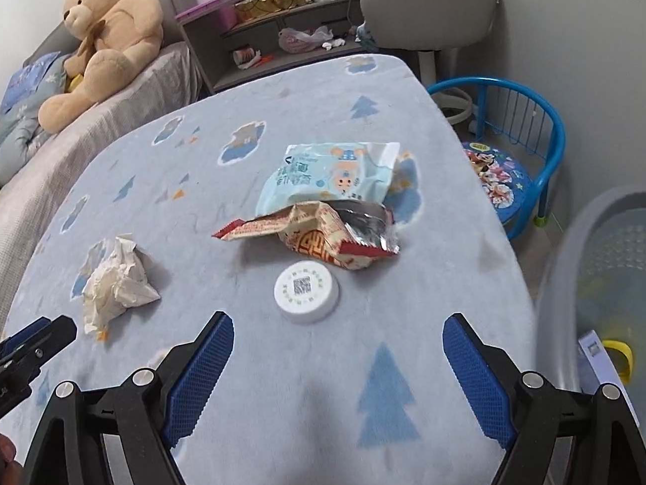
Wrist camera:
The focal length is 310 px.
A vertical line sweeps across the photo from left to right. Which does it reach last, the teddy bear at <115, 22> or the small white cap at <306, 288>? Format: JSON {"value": "the small white cap"}
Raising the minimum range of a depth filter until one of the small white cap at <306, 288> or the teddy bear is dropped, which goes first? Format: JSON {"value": "the small white cap"}
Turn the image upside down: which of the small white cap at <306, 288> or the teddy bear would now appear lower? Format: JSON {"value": "the teddy bear"}
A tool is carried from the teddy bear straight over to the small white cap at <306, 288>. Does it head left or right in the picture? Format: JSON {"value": "right"}
